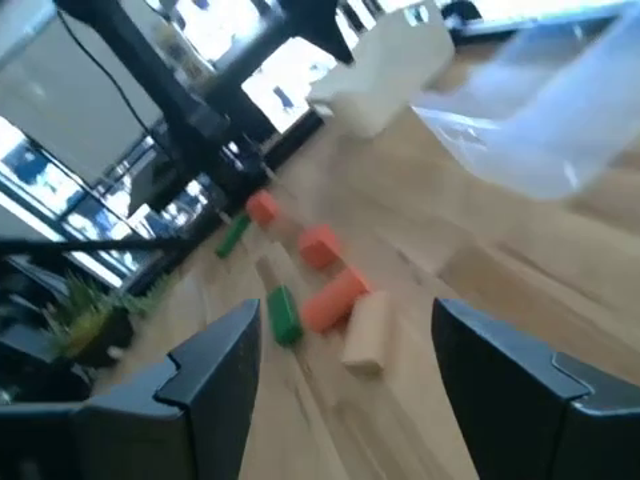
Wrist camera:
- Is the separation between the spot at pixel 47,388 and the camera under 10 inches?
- no
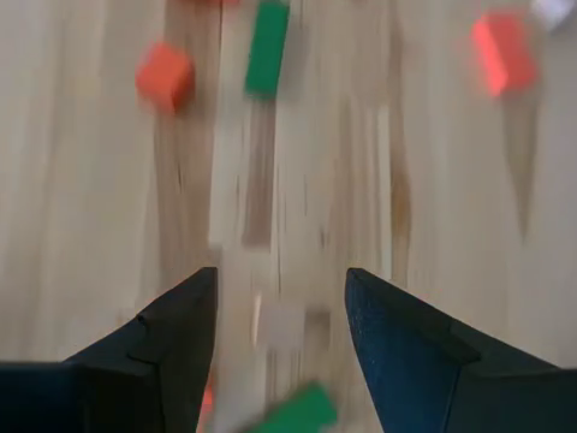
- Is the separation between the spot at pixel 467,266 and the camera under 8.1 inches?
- no
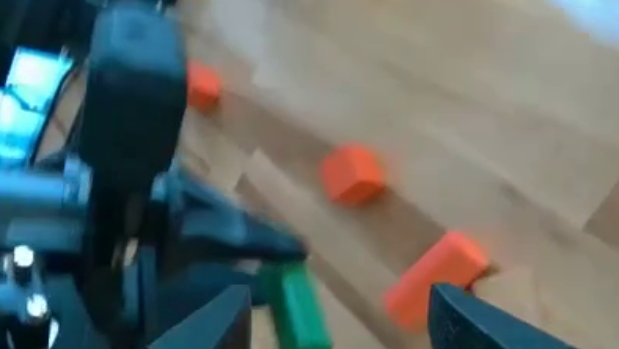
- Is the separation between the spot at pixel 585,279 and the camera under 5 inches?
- no
